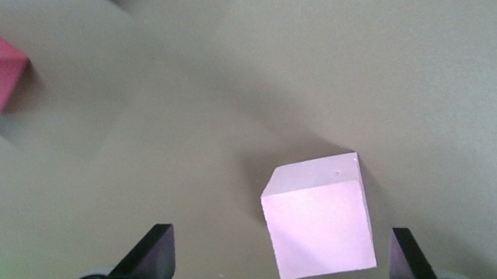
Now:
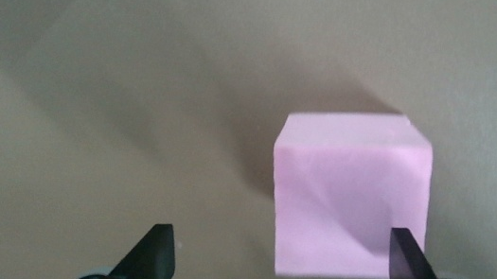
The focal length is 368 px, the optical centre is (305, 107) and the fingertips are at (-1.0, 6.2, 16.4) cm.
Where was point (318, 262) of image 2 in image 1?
[307, 269]
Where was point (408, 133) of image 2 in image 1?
[350, 168]
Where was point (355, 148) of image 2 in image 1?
[311, 188]
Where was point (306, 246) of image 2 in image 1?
[297, 260]
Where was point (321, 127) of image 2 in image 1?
[294, 175]
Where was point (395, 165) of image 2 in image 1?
[338, 195]
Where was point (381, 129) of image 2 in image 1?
[333, 169]
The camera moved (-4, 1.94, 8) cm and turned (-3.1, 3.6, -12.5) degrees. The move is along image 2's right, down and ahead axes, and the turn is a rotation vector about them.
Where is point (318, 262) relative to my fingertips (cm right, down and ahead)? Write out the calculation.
Same point in image 1: (307, 269)
Lens distortion: small
With the camera's turn undone = (307, 269) rotated by (3.1, -3.6, 12.5) degrees = (252, 241)
Shift in x = 252 - 318 = -66 px
Pixels from centre = 252 - 305 = -53 px
Depth = (focal length * move right - pixels from centre * move ahead) / shift = (368 * (-4) - (-53) * 8) / (-66) = (-1472 - (-424)) / (-66) = -1048 / (-66) = 15.9 cm
Right of the camera = (x - centre x) * depth / focal length = (318 - 305) * 15.9 / 368 = 0.6 cm
Down from the camera = (y - centre y) * depth / focal length = (262 - 107) * 15.9 / 368 = 6.7 cm
From the fingertips = (right, down, depth) - fingertips = (0.6, 6.7, 15.9) - (-1.0, 6.2, 16.4) = (1.6, 0.5, -0.5) cm
Would closing now pinch that exact spot? yes
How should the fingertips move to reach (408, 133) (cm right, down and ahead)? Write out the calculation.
Same point in image 1: (350, 168)
Lens distortion: small
With the camera's turn undone = (350, 168) rotated by (3.1, -3.6, 12.5) degrees = (315, 153)
Shift in x = 315 - 408 = -93 px
Pixels from centre = 315 - 305 = 10 px
Depth = (focal length * move right - pixels from centre * move ahead) / shift = (368 * (-4) - 10 * 8) / (-93) = (-1472 - 80) / (-93) = -1552 / (-93) = 16.7 cm
Right of the camera = (x - centre x) * depth / focal length = (408 - 305) * 16.7 / 368 = 4.7 cm
Down from the camera = (y - centre y) * depth / focal length = (133 - 107) * 16.7 / 368 = 1.2 cm
From the fingertips = (right, down, depth) - fingertips = (4.7, 1.2, 16.7) - (-1.0, 6.2, 16.4) = (5.7, -5.0, 0.3) cm
Would closing now pinch that exact spot? no
